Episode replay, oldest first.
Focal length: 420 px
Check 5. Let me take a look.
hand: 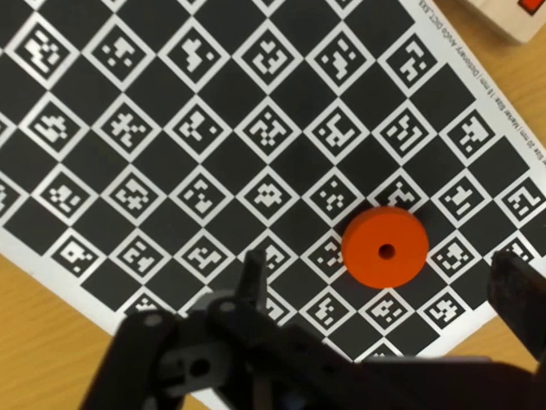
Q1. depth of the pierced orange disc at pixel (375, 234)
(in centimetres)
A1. 17.2 centimetres.

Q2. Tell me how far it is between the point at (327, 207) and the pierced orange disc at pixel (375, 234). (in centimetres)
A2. 2.4 centimetres.

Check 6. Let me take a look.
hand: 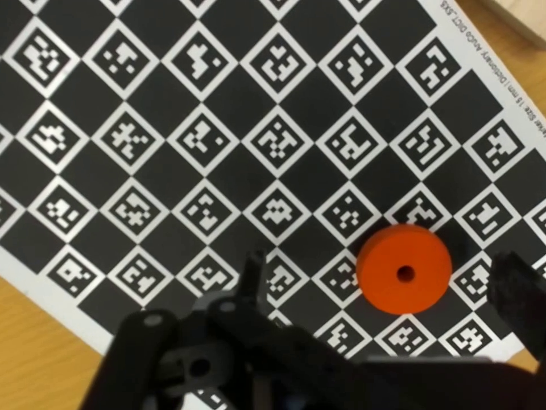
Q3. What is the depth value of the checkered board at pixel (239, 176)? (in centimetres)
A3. 16.4 centimetres.

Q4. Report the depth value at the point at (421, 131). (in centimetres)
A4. 15.5 centimetres.

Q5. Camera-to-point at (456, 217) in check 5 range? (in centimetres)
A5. 18.1 centimetres.

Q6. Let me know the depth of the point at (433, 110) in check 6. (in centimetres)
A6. 15.3 centimetres.

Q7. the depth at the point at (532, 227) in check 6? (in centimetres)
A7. 16.3 centimetres.

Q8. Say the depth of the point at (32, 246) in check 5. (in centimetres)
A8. 18.9 centimetres.

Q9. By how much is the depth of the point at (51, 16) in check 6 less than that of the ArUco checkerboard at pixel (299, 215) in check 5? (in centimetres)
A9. 3.0 centimetres.

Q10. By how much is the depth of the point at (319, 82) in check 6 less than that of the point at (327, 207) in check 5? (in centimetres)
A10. 2.8 centimetres.

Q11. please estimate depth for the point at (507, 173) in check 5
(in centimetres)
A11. 17.4 centimetres.

